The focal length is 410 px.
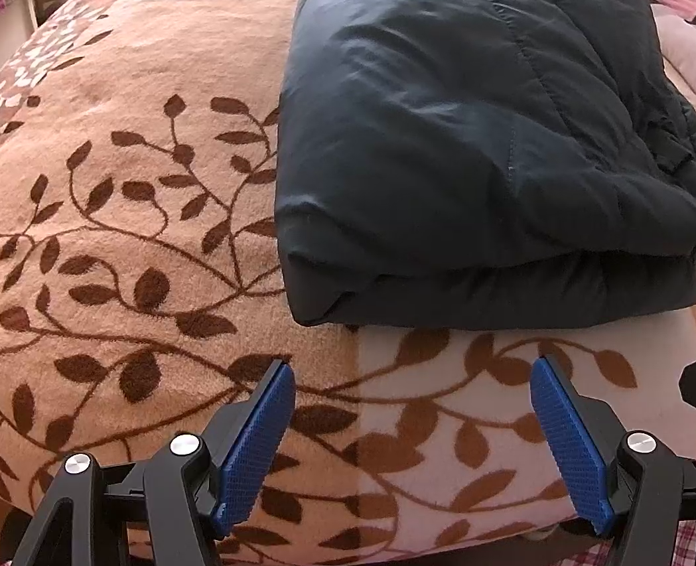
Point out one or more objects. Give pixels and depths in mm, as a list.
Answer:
- dark navy padded jacket (486,132): 128 mm

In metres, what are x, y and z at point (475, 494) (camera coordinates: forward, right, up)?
(0.176, 0.060, -0.107)

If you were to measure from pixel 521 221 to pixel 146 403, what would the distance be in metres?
0.17

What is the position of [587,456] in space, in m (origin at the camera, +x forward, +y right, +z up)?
(0.067, 0.048, -0.037)

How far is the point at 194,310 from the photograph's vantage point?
7.49 inches

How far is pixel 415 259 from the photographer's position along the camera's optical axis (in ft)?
0.45

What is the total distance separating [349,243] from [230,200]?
0.407 feet

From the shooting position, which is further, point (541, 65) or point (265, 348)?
point (265, 348)

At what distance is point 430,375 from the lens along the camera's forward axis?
0.607ft

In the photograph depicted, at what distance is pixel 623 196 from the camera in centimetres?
12.5

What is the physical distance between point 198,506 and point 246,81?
0.30m

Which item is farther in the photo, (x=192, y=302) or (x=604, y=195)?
(x=192, y=302)

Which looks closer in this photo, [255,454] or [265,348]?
[255,454]

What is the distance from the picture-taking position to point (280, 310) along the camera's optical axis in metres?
0.20

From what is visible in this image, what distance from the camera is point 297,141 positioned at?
0.14m

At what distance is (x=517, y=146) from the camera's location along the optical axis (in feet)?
0.42

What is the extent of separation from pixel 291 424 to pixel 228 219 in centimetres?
11.6

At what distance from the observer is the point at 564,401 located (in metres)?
0.08
